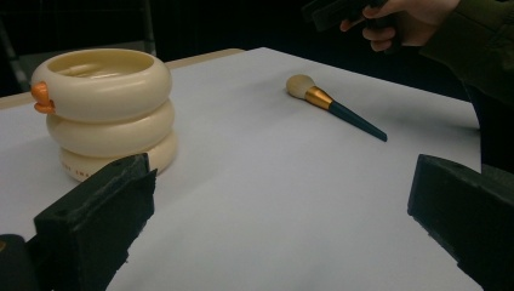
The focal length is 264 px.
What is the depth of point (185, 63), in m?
0.603
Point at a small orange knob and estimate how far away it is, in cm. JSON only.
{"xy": [40, 97], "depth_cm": 18.6}
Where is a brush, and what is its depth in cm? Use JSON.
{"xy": [336, 108], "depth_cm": 39.6}
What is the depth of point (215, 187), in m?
0.250
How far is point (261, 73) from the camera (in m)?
0.530
